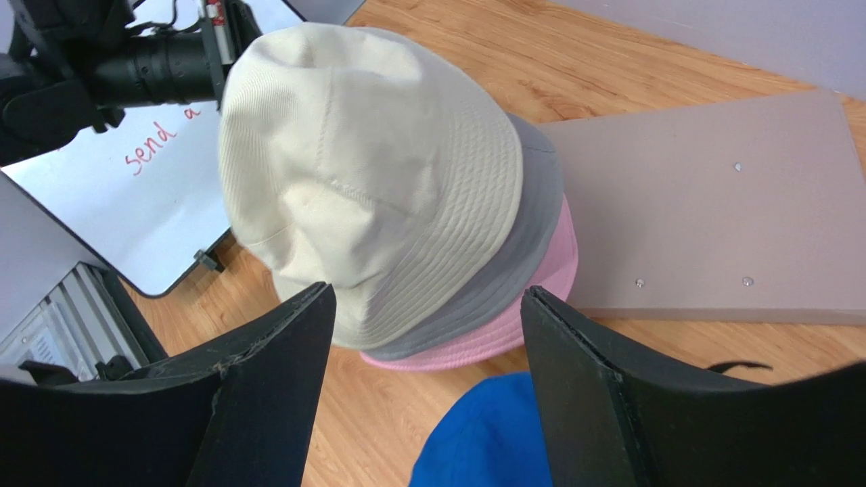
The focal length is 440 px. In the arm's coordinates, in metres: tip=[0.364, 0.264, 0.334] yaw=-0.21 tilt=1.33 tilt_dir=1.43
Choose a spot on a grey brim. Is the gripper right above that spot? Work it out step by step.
Grey brim: at (494, 286)
Where the gripper would land: (524, 389)
Error right in the picture ≈ -0.001 m
Error up in the picture ≈ 0.058 m
Picture right, in the arm's axes = (cos(yaw), sin(yaw)) = (cos(-0.21), sin(-0.21)) = (0.978, -0.208)
Picture up, in the arm's axes = (-sin(yaw), cos(yaw)) = (0.208, 0.978)
Move = error right × picture right + error up × picture up = -0.001 × (0.978, -0.208) + 0.058 × (0.208, 0.978) = (0.011, 0.057) m
Target = tip + move = (0.364, 0.264) + (0.011, 0.057) = (0.375, 0.321) m
Length of the move = √(0.011² + 0.057²) = 0.058 m
Lined up (within 0.02 m)? 0.058 ≥ 0.02, so no
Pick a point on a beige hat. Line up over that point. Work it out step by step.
Beige hat: at (371, 157)
Where the gripper would land: (524, 389)
Error right in the picture ≈ -0.051 m
Error up in the picture ≈ 0.105 m
Picture right, in the arm's axes = (cos(yaw), sin(yaw)) = (cos(-0.21), sin(-0.21)) = (0.978, -0.208)
Picture up, in the arm's axes = (-sin(yaw), cos(yaw)) = (0.208, 0.978)
Move = error right × picture right + error up × picture up = -0.051 × (0.978, -0.208) + 0.105 × (0.208, 0.978) = (-0.028, 0.113) m
Target = tip + move = (0.364, 0.264) + (-0.028, 0.113) = (0.336, 0.377) m
Length of the move = √((-0.028)² + 0.113²) = 0.116 m
Lined up to begin with (within 0.02 m)? 0.116 ≥ 0.02, so no
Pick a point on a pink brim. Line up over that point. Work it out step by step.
Pink brim: at (497, 337)
Where the gripper would land: (524, 389)
Error right in the picture ≈ -0.007 m
Error up in the picture ≈ 0.030 m
Picture right, in the arm's axes = (cos(yaw), sin(yaw)) = (cos(-0.21), sin(-0.21)) = (0.978, -0.208)
Picture up, in the arm's axes = (-sin(yaw), cos(yaw)) = (0.208, 0.978)
Move = error right × picture right + error up × picture up = -0.007 × (0.978, -0.208) + 0.030 × (0.208, 0.978) = (-0.001, 0.031) m
Target = tip + move = (0.364, 0.264) + (-0.001, 0.031) = (0.363, 0.295) m
Length of the move = √((-0.001)² + 0.031²) = 0.031 m
Lined up to begin with (within 0.02 m)? 0.031 ≥ 0.02, so no
